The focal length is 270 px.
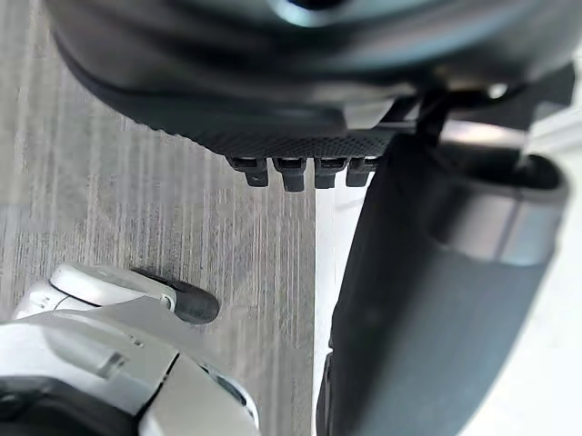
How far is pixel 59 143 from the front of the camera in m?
0.482

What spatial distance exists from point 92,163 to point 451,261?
2.083 feet

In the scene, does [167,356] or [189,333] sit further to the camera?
[189,333]

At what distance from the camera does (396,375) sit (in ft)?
0.182

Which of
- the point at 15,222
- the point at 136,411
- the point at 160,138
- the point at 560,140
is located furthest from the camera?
the point at 160,138

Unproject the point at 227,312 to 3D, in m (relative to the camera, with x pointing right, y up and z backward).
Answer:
(-0.165, -0.177, -0.586)

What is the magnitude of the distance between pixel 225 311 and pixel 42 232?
352 millimetres

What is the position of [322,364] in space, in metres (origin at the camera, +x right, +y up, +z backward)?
(0.045, -0.325, -0.660)

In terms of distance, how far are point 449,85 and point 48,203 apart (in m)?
0.635

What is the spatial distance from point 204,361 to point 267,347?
1.731 ft

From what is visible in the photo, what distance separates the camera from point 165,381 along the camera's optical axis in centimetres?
10.0

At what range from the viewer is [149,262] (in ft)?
1.743

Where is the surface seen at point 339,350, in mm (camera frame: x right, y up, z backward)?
(9, -30, -69)

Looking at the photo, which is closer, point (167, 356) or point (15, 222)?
point (167, 356)

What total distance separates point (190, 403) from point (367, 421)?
6.3 centimetres

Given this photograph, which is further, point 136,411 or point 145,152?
point 145,152

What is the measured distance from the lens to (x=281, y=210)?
668mm

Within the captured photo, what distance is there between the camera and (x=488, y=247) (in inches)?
1.69

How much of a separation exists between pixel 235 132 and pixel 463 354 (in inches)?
2.76

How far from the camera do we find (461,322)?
0.048m

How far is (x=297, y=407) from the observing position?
64.2cm

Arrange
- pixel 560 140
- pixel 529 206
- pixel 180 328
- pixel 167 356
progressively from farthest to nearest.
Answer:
1. pixel 560 140
2. pixel 180 328
3. pixel 167 356
4. pixel 529 206

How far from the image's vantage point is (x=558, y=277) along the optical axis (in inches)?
10.43
